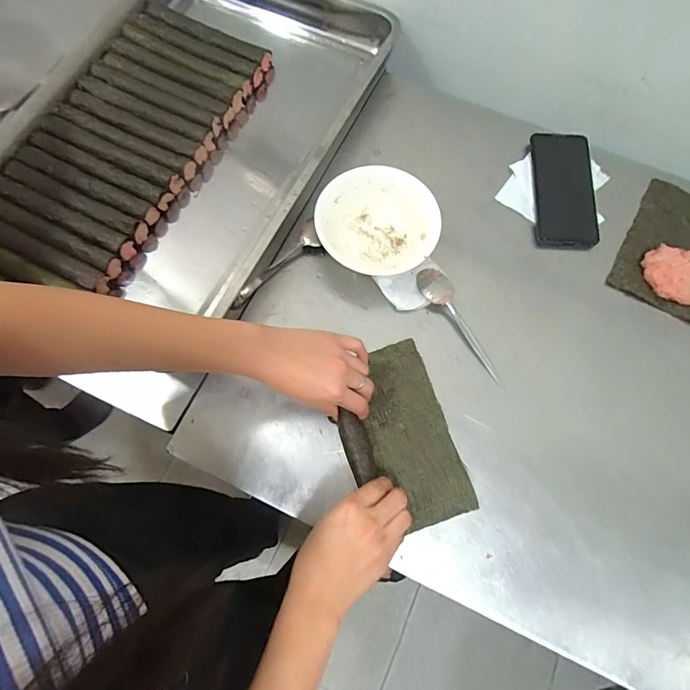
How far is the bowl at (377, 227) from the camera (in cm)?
49.7
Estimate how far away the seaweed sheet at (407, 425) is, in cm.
43.3
